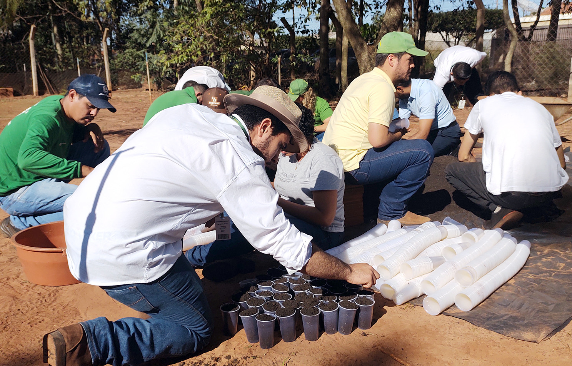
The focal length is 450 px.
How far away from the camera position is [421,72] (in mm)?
14471

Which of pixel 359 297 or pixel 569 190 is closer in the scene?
pixel 359 297

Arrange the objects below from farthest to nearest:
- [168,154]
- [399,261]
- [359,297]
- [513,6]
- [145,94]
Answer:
[145,94]
[513,6]
[399,261]
[359,297]
[168,154]

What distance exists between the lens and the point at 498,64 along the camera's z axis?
458 inches

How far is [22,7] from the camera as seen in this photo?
18178 mm

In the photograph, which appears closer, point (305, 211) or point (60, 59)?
point (305, 211)

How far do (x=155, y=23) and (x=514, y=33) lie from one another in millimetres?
11968

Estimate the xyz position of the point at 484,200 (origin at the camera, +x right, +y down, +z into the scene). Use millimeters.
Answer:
(1796, 159, 4160)

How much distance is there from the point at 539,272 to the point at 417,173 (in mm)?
1264

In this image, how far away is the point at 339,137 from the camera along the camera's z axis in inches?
161

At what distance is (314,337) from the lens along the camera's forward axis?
259cm

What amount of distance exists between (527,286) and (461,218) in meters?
1.39

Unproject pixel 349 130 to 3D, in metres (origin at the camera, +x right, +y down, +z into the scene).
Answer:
(0.56, -0.46, 4.05)

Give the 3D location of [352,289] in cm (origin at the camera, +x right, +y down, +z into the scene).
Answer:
(41, 66, 279)

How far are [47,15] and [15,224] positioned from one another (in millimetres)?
17804

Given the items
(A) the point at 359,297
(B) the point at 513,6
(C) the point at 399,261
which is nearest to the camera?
(A) the point at 359,297

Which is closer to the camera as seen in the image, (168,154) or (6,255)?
(168,154)

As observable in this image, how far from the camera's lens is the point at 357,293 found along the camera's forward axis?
276 centimetres

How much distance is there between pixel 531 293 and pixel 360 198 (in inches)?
68.9

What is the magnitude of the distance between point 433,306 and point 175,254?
1.63 m

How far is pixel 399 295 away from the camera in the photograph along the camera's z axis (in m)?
2.93

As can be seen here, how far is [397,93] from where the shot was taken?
487 cm

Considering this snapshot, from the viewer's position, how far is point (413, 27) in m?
13.7
